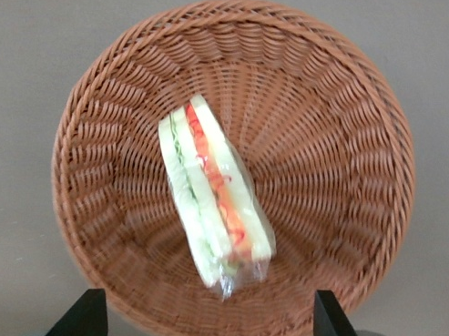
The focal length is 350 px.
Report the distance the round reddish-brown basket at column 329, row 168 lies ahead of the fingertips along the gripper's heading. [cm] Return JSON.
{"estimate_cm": 16.6}
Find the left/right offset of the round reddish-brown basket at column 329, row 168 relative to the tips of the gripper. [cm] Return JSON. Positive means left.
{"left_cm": -9.5}
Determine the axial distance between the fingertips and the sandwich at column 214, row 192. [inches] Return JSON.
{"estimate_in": 3.2}
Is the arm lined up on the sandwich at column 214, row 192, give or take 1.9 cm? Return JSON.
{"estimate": false}
